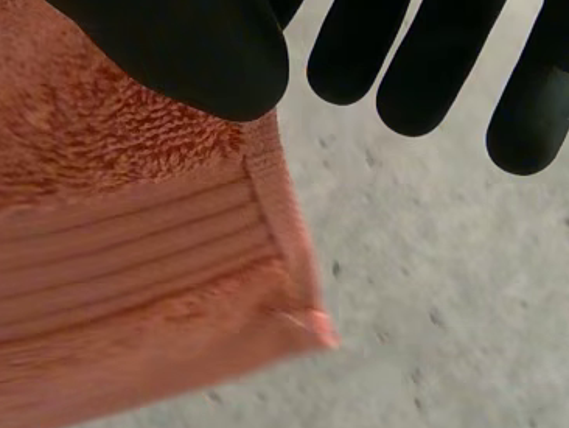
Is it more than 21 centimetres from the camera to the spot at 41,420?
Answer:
yes
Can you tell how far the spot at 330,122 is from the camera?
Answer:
59.3 centimetres
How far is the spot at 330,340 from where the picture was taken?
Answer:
57.0 centimetres
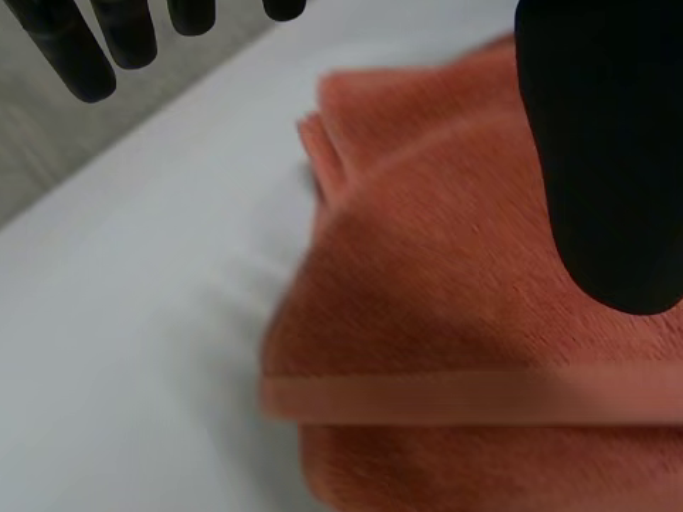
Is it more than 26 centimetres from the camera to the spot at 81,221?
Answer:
yes
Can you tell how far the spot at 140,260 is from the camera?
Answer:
41.2 centimetres
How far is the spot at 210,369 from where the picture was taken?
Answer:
30.3 centimetres
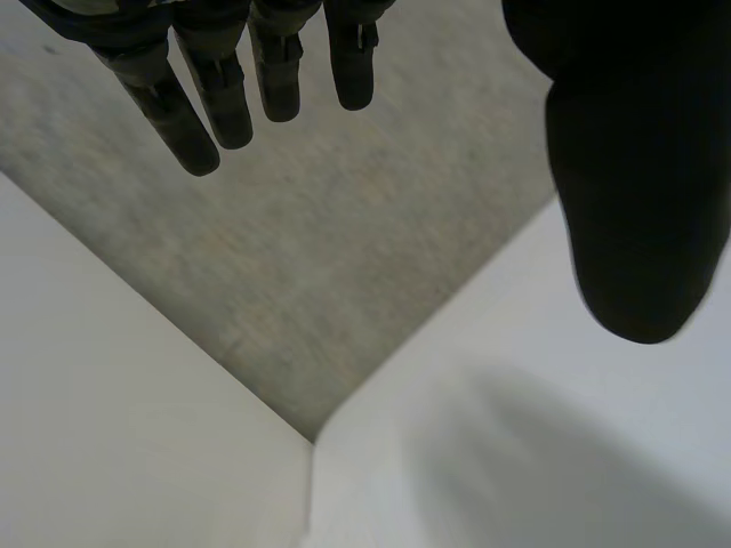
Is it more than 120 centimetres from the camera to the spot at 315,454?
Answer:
no
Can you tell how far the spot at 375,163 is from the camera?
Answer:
48.1 centimetres
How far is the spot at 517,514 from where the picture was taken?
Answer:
24.6 centimetres
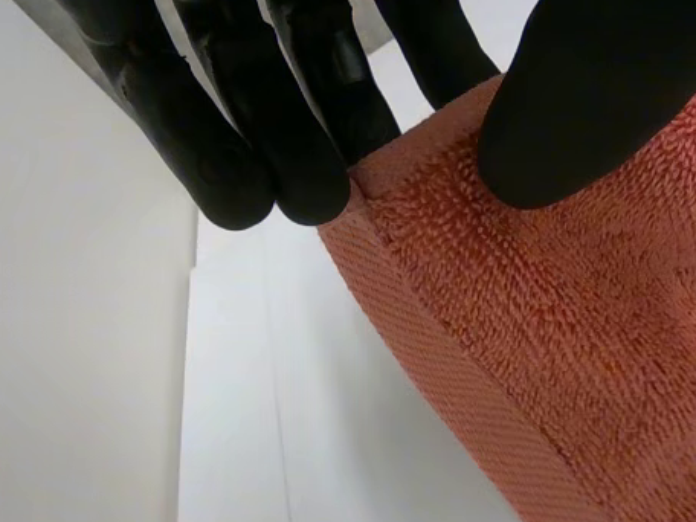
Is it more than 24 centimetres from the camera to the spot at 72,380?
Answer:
yes
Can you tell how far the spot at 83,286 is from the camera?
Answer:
40.1 centimetres
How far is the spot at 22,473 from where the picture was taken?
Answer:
29.3 centimetres
